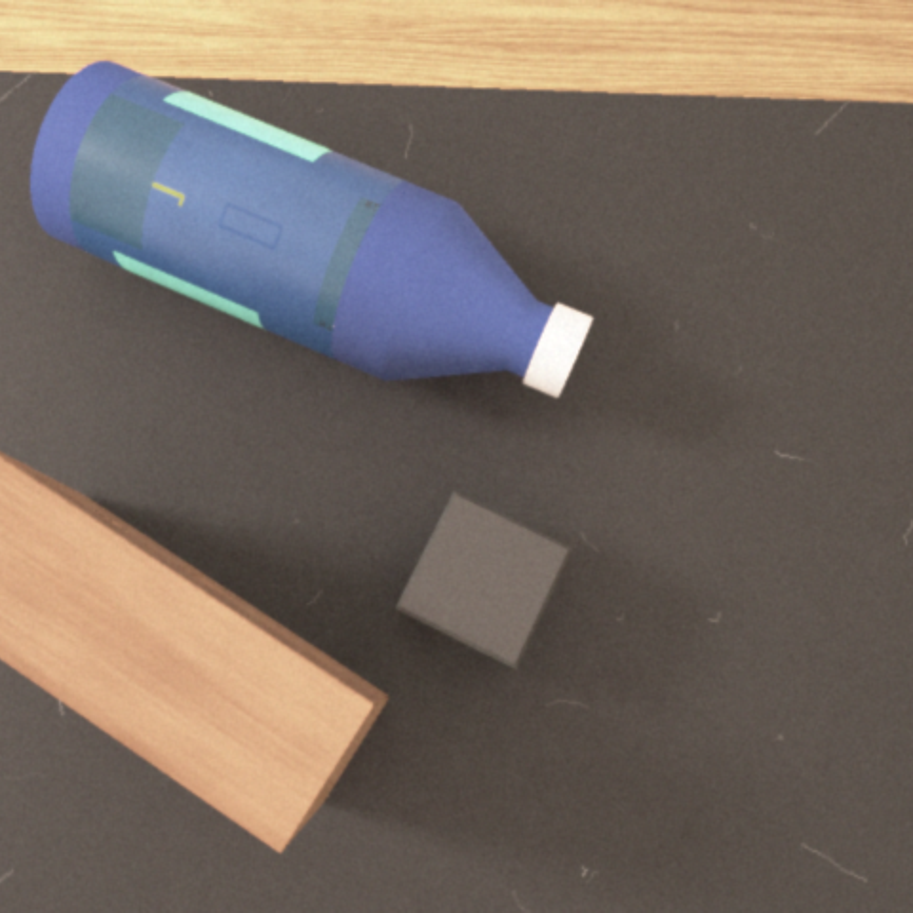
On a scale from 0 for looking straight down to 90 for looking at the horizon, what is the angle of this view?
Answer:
Approximately 13°.
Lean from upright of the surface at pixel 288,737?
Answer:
Approximately 90°.
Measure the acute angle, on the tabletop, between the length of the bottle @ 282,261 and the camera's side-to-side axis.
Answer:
Approximately 24°.
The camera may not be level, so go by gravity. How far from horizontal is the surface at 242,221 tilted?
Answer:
Approximately 22°.
